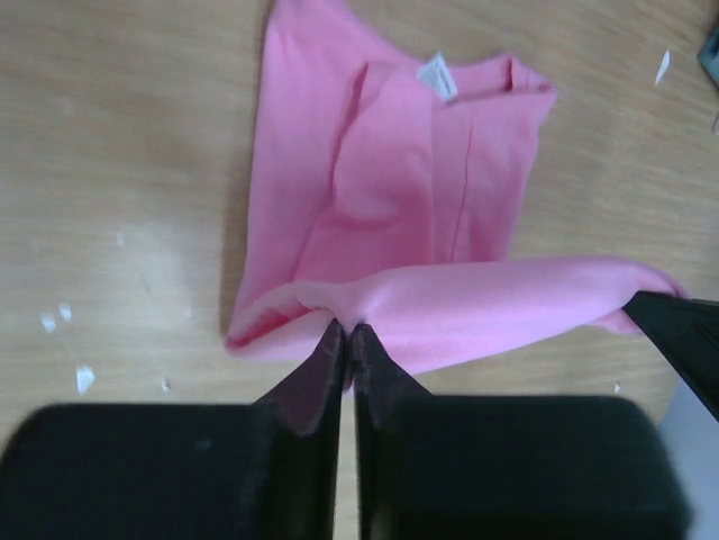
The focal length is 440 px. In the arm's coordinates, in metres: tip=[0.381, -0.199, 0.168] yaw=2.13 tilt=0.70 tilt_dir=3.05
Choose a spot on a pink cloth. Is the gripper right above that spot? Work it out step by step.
Pink cloth: pixel (388, 188)
Spot straight below the gripper: (240, 229)
Error right in the image ≈ 0.102 m
Error up in the image ≈ 0.020 m
Image right, in the arm's axes = (cos(yaw), sin(yaw)) = (cos(2.13), sin(2.13)) = (-0.531, 0.848)
Image up, in the arm's axes = (-sin(yaw), cos(yaw)) = (-0.848, -0.531)
Move = error right * image right + error up * image up = 0.102 * (-0.531, 0.848) + 0.020 * (-0.848, -0.531) = (-0.071, 0.076) m
Goal = tip + move = (0.381, -0.199) + (-0.071, 0.076) = (0.310, -0.123) m
Distance to move = sqrt((-0.071)^2 + 0.076^2) = 0.104 m
Lined up (within 0.02 m)? 0.104 >= 0.02, so no
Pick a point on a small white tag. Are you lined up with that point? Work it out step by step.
Small white tag: pixel (433, 73)
Spot straight below the gripper: (240, 229)
Error right in the image ≈ 0.136 m
Error up in the image ≈ 0.094 m
Image right, in the arm's axes = (cos(yaw), sin(yaw)) = (cos(2.13), sin(2.13)) = (-0.531, 0.848)
Image up, in the arm's axes = (-sin(yaw), cos(yaw)) = (-0.848, -0.531)
Move = error right * image right + error up * image up = 0.136 * (-0.531, 0.848) + 0.094 * (-0.848, -0.531) = (-0.152, 0.065) m
Goal = tip + move = (0.381, -0.199) + (-0.152, 0.065) = (0.229, -0.134) m
Distance to move = sqrt((-0.152)^2 + 0.065^2) = 0.165 m
Lined up (within 0.02 m)? 0.165 >= 0.02, so no
